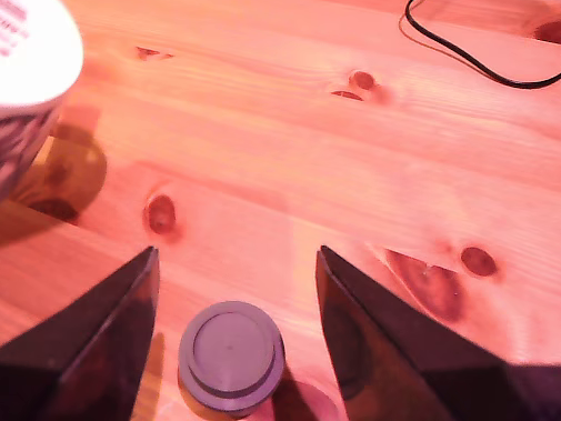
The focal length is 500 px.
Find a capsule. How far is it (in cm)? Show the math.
Position in the image: (232, 356)
Opposite edges: (180, 340), (282, 374)
Span in pixels = √((282 - 180)² + (374 - 340)²) = 108 px
Actual span ≈ 3.8 cm
Distance = focal length × actual span / span in pixels = 500 × 3.8 / 108 = 17.6 cm
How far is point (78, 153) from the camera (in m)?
0.30
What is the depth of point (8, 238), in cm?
26.2
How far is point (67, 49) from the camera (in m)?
0.22
